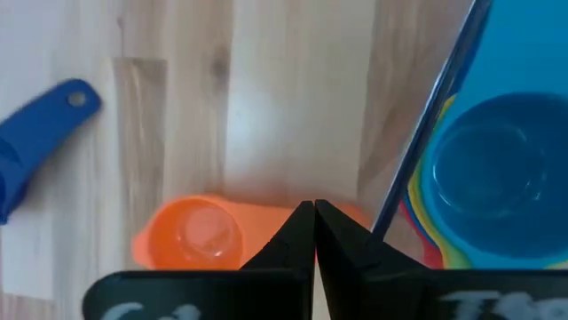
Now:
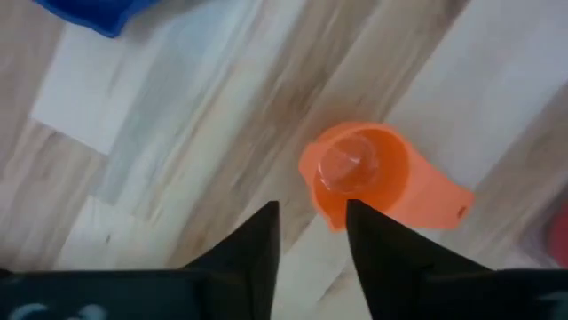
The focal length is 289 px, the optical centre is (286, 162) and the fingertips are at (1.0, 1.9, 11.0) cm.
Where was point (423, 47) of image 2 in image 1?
[217, 108]
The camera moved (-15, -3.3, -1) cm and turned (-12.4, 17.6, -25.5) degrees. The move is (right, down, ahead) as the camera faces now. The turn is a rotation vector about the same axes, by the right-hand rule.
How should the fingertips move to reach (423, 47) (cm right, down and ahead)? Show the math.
Match in image 1: (217, 108)
Lens distortion: small
With the camera's turn undone = (217, 108) rotated by (12.4, -17.6, 25.5) degrees = (159, -23)
Disparity in x = 159 - 423 = -264 px
Pixels from centre = 159 - 286 = -127 px
Depth = (focal length * move right - pixels from centre * move ahead) / disparity = (289 * (-15) - (-127) * (-1)) / (-264) = (-4335 - 127) / (-264) = -4462 / (-264) = 16.9 cm
Right of the camera = (x - centre x) * depth / focal length = (423 - 286) * 16.9 / 289 = 8.0 cm
Down from the camera = (y - centre y) * depth / focal length = (47 - 162) * 16.9 / 289 = -6.7 cm
From the fingertips = (right, down, depth) - fingertips = (8.0, -6.7, 16.9) - (1.0, 1.9, 11.0) = (7.0, -8.6, 5.9) cm
If I closed now, would that point be between the fingertips? no
